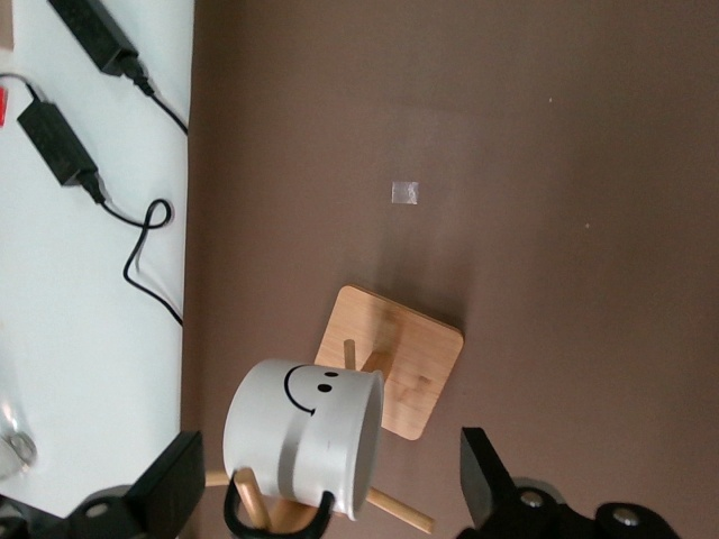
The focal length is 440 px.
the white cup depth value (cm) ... 24.2
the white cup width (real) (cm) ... 9.6
